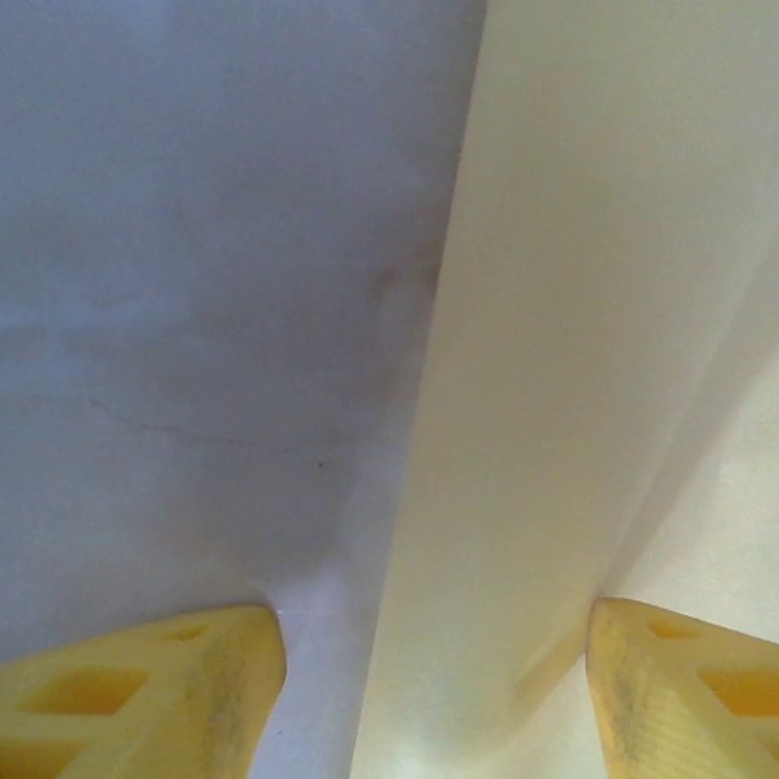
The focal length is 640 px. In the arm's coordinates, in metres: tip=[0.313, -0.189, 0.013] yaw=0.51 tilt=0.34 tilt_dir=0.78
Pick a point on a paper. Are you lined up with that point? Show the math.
Paper: pixel (625, 325)
Going straight down, the gripper lands at: (420, 619)
Offset right in the picture ≈ 0.029 m
Offset up in the picture ≈ 0.043 m
Picture right, in the arm's axes = (cos(yaw), sin(yaw)) = (cos(0.51), sin(0.51)) = (0.873, 0.488)
Picture up, in the arm's axes = (-sin(yaw), cos(yaw)) = (-0.488, 0.873)
Move = offset right * picture right + offset up * picture up = 0.029 * (0.873, 0.488) + 0.043 * (-0.488, 0.873) = (0.004, 0.052) m
Goal = tip + move = (0.313, -0.189) + (0.004, 0.052) = (0.317, -0.137) m
Distance to move = sqrt(0.004^2 + 0.052^2) = 0.052 m
Lined up (within 0.02 m)? 0.052 >= 0.02, so no
